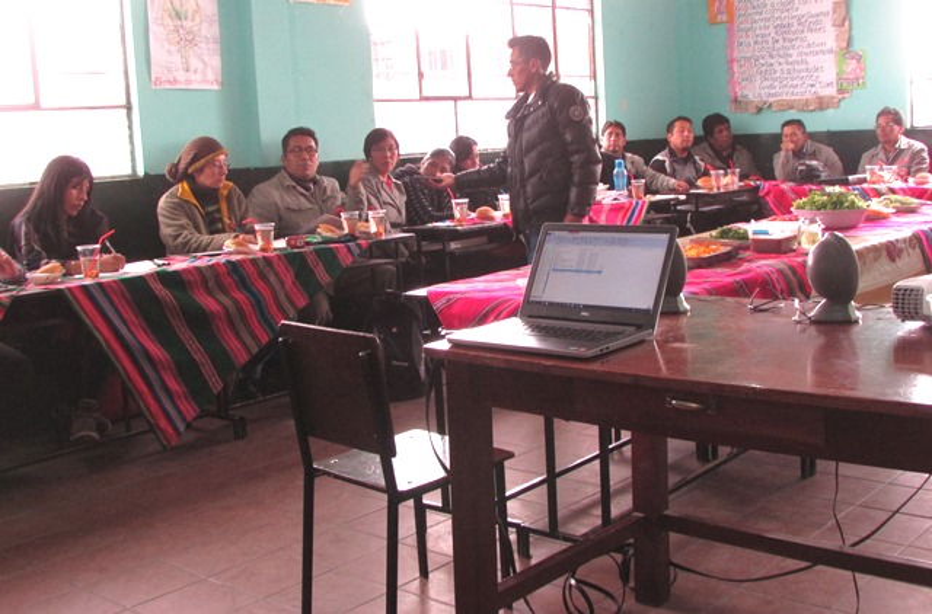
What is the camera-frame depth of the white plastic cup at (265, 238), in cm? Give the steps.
Edges: (264, 222), (264, 252)
Actual size across the view: about 12.6 cm
Apparent size = 252 - 222 = 30 px
Focal length: about 1090 px
Distance from the camera = focal length * actual size / apparent size = 1090 * 12.6 / 30 = 457.8 cm
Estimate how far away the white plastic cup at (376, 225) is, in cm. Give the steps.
Edges: (376, 210), (379, 238)
Actual size across the view: about 13.1 cm
Apparent size = sqrt((379 - 376)^2 + (238 - 210)^2) = 28 px
Distance from the camera = focal length * actual size / apparent size = 1090 * 13.1 / 28 = 510.0 cm
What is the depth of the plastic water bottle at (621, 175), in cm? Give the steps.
Edges: (620, 158), (620, 191)
Actual size across the view: about 22.1 cm
Apparent size = 191 - 158 = 33 px
Distance from the camera = focal length * actual size / apparent size = 1090 * 22.1 / 33 = 730.0 cm
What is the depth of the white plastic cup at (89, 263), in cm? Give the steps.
Edges: (88, 244), (88, 278)
Actual size across the view: about 12.8 cm
Apparent size = 278 - 244 = 34 px
Distance from the camera = focal length * actual size / apparent size = 1090 * 12.8 / 34 = 410.4 cm
